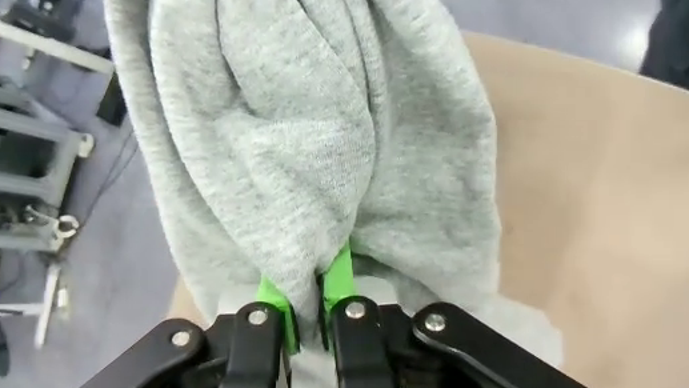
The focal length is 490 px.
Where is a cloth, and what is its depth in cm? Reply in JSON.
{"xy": [309, 110], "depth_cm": 11.0}
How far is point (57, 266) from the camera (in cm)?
200.5
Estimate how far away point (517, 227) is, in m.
0.454
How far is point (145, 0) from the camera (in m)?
0.110
